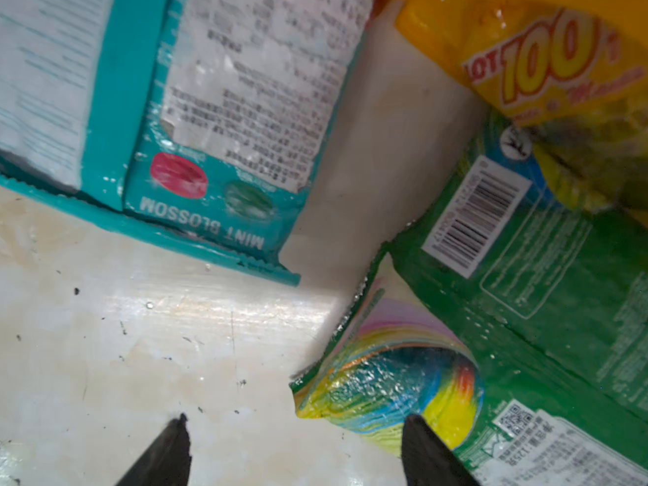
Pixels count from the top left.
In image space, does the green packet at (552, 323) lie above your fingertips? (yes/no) Yes.
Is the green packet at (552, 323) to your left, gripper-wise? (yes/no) no
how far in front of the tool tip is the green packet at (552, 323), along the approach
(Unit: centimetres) Around 2.8 centimetres to go.
